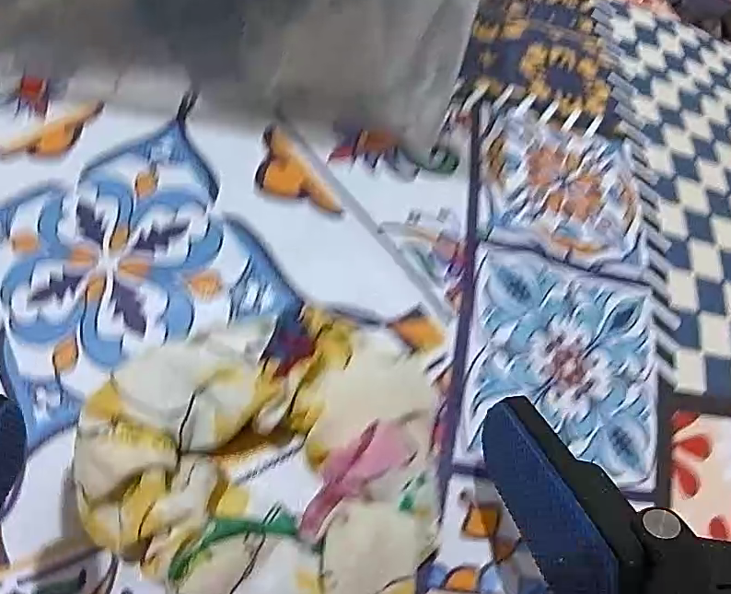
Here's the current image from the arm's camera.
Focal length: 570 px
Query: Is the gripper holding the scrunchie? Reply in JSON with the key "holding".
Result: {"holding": false}
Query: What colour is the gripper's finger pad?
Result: The gripper's finger pad is dark blue.
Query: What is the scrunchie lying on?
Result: The scrunchie is lying on a cloth with a colourful tile-like pattern.
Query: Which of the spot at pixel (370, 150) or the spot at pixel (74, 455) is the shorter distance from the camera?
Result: spot at pixel (74, 455)
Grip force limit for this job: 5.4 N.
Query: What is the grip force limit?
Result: 5.4 N
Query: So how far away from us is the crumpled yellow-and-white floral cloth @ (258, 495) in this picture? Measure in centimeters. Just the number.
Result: 12.4
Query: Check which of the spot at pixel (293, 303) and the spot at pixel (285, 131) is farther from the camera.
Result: spot at pixel (285, 131)
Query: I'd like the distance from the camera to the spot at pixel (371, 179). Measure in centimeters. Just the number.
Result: 18.3
